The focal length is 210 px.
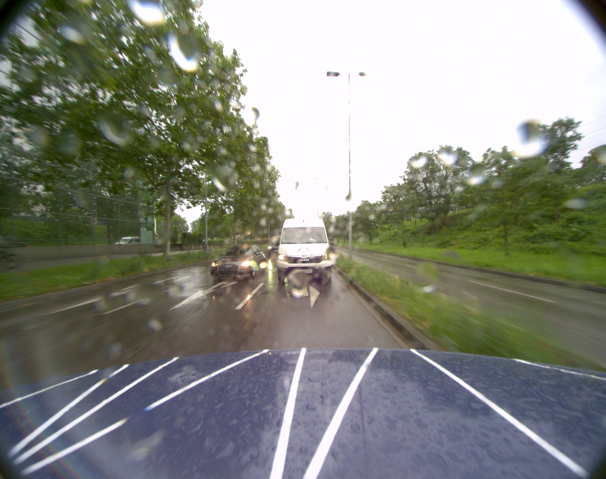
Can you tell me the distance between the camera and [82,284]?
7603 mm

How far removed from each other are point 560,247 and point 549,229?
276 cm

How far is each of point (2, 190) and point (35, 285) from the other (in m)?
17.2

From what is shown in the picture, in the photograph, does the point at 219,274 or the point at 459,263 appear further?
the point at 459,263

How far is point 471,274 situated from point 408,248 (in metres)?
15.3

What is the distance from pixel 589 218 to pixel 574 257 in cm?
677

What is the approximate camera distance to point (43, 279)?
9134 mm

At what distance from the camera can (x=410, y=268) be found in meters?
13.3

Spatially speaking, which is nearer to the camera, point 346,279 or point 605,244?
point 346,279

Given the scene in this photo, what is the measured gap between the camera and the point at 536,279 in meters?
8.93

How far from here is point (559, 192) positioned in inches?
457

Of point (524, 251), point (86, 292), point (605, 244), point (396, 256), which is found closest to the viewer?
point (86, 292)

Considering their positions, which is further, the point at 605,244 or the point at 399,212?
the point at 399,212

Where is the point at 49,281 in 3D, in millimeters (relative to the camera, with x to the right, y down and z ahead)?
(-10221, 1567, 8554)

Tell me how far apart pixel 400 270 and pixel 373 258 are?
7.27m

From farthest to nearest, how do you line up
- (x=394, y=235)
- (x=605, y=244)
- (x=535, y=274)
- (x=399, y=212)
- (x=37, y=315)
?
(x=394, y=235) → (x=399, y=212) → (x=605, y=244) → (x=535, y=274) → (x=37, y=315)

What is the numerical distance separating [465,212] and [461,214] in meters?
0.54

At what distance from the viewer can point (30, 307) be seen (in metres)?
5.86

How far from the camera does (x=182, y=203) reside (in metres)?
17.8

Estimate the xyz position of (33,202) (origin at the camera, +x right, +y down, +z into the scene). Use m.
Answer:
(-29.69, -4.35, 23.33)

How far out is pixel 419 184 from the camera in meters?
31.2

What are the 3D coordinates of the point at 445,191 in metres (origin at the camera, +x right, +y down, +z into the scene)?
(20.39, -7.27, 30.79)

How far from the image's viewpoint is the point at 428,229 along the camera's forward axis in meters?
35.8
